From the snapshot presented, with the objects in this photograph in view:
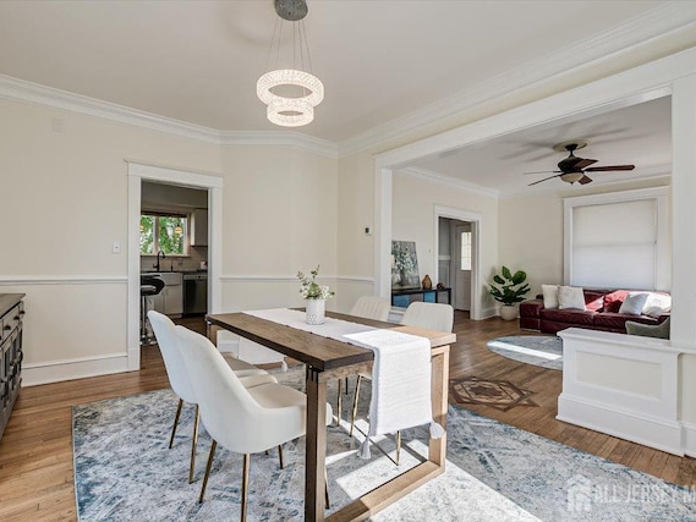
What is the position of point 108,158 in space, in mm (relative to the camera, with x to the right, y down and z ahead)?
(-2494, -1067, 3663)

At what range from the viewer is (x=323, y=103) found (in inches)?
142

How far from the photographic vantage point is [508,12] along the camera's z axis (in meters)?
2.34

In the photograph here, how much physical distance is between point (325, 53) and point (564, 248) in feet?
20.3

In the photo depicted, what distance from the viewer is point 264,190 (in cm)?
447

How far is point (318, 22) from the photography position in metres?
2.40

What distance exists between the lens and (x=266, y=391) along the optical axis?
6.37ft

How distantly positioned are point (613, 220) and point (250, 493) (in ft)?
23.7

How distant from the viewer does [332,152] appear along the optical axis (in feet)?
15.9

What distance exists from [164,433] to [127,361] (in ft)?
5.80

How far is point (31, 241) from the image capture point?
10.7ft

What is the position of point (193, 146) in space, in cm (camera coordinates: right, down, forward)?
(-184, -137, 422)

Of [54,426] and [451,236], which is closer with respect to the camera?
[54,426]

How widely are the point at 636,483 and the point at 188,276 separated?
6.98 meters

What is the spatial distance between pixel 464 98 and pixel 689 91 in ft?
5.18

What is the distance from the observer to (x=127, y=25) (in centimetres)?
241

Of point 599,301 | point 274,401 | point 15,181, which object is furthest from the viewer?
point 599,301

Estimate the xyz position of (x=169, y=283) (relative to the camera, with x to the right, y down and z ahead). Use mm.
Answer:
(-3410, 421, 6756)

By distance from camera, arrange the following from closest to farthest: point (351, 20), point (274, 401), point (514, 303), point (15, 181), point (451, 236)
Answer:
point (274, 401)
point (351, 20)
point (15, 181)
point (514, 303)
point (451, 236)

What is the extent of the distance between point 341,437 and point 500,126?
278 centimetres

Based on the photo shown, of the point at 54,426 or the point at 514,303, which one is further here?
the point at 514,303

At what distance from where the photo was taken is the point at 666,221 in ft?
19.4
